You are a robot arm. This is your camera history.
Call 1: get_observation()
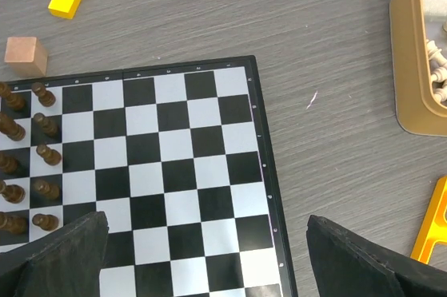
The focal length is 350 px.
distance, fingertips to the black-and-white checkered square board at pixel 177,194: 183 mm
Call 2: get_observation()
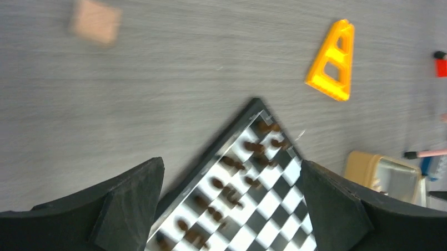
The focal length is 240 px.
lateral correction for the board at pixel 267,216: Right
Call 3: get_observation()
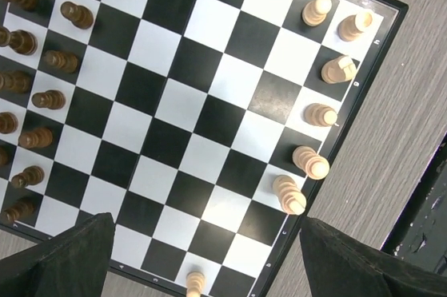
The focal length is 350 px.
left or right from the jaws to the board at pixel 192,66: Left
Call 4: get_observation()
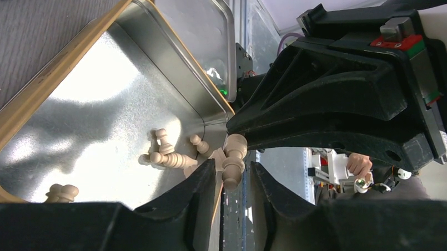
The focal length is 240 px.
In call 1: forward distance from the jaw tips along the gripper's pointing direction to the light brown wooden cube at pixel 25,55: 244 mm
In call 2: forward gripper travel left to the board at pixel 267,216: 50 mm
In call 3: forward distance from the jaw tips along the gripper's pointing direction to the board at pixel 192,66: 146 mm
